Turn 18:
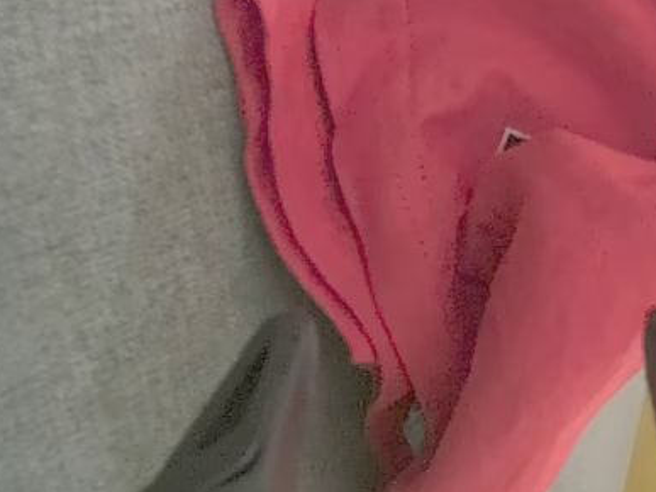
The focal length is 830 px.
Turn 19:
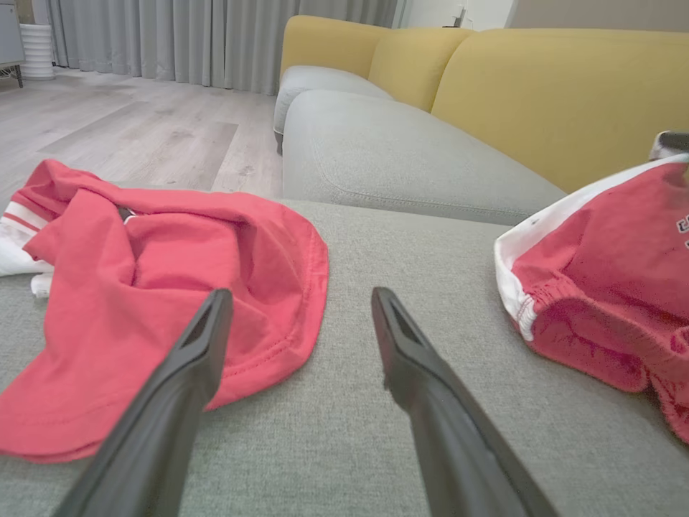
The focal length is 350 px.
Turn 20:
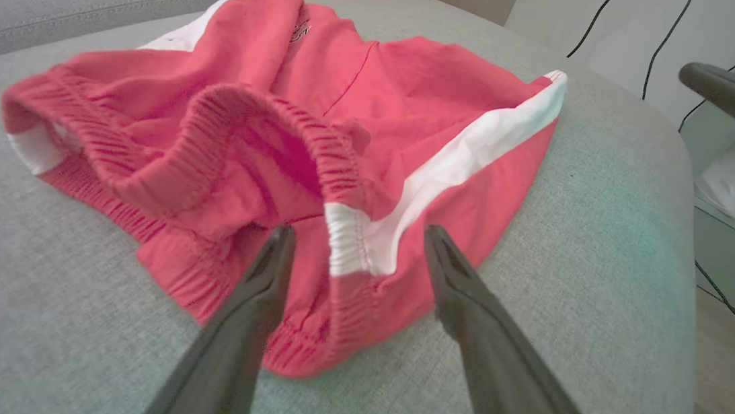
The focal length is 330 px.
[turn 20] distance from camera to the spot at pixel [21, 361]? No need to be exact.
Around 9 cm.
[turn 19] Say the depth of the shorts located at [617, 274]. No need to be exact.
Around 23 cm.
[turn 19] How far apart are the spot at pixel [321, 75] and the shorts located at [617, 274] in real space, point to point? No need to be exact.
Around 201 cm.
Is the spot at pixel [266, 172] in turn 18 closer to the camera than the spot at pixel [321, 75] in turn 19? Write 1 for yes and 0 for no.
1
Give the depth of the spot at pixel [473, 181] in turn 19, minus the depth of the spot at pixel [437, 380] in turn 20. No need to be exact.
54 cm.
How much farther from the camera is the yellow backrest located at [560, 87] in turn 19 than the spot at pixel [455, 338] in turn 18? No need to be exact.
75 cm.
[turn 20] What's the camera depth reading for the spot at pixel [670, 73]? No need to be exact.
Around 75 cm.
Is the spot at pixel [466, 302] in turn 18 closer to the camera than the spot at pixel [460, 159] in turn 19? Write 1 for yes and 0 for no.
1
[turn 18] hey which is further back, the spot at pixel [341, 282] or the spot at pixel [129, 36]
The spot at pixel [341, 282].
